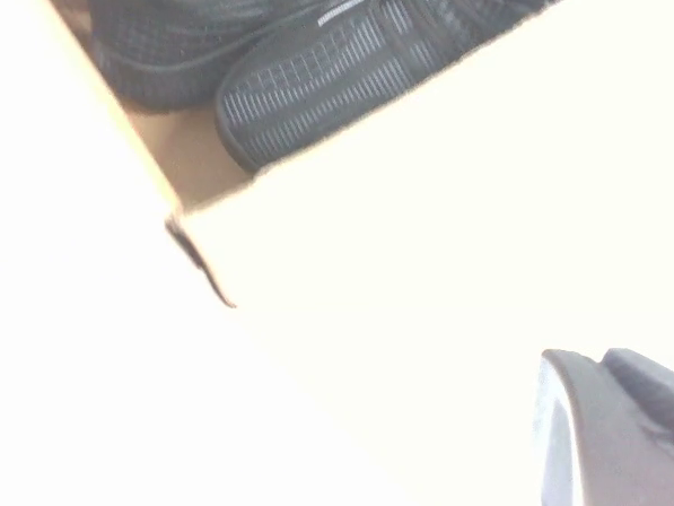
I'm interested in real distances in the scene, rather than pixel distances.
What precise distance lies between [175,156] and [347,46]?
0.12 metres

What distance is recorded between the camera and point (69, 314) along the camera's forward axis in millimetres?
377

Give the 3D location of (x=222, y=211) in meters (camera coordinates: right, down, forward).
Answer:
(-0.047, -0.017, 0.280)

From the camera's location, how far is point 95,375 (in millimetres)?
364

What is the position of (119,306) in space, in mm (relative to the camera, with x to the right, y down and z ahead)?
(-120, 30, 377)

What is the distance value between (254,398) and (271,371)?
1.6 centimetres

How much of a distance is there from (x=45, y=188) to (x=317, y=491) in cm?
23.8

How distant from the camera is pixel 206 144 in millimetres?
398

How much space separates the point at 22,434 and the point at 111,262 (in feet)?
0.33

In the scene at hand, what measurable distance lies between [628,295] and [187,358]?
0.753 ft

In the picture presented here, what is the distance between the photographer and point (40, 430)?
13.92 inches

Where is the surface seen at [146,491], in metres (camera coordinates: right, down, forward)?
(-0.095, 0.119, 0.338)

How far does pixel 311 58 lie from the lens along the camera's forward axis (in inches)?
13.56

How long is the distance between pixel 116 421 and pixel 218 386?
0.180ft

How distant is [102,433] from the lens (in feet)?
1.15

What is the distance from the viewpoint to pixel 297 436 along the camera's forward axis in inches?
13.58

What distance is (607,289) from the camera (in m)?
0.35

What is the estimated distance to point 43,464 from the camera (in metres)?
0.35
